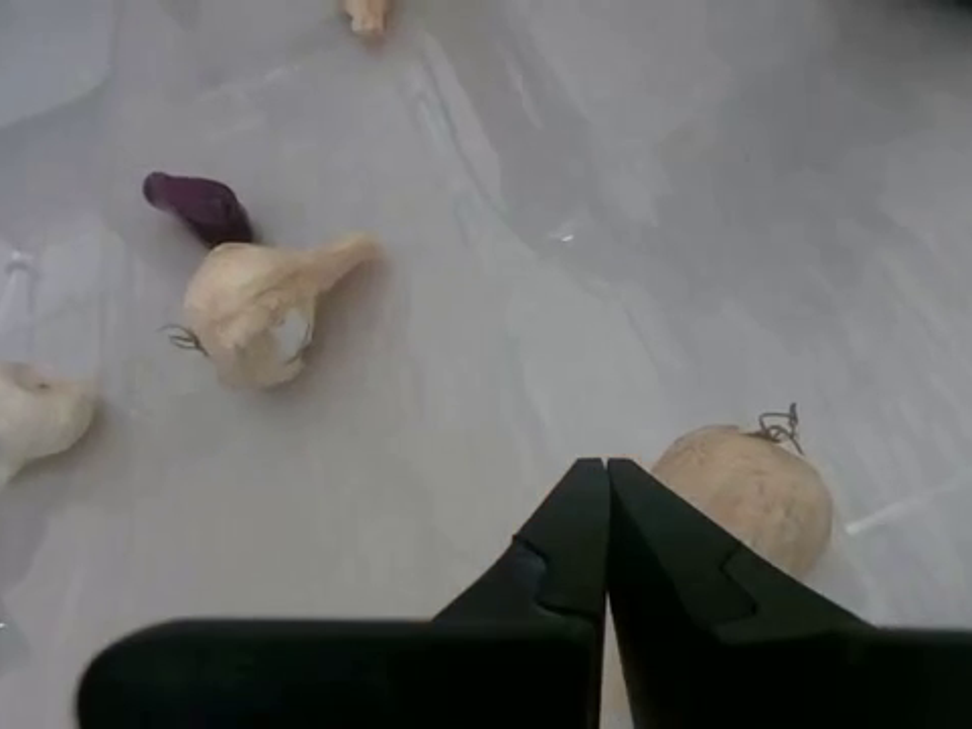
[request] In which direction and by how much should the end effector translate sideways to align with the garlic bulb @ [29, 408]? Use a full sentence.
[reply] Lining my fingers up with the garlic bulb @ [29, 408] takes a sideways move of 173 mm left.
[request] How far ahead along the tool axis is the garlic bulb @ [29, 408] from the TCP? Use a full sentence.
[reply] The forward offset of the garlic bulb @ [29, 408] from the gripper's fingertips along the approach axis is 90 mm.
